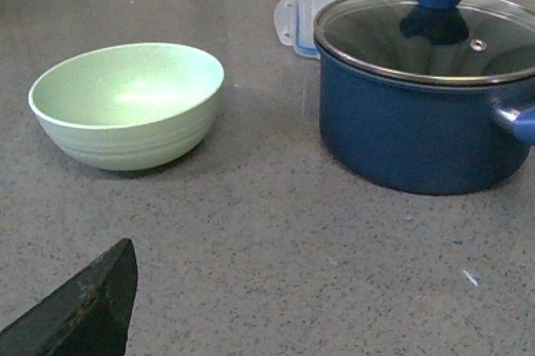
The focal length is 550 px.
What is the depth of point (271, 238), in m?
0.325
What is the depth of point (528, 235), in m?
0.328
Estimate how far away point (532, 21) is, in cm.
37.7
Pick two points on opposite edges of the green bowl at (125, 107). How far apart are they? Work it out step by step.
True span ≈ 12.3 cm
Edges: (30, 106), (217, 106)
Apparent span = 217 − 30 = 187 px
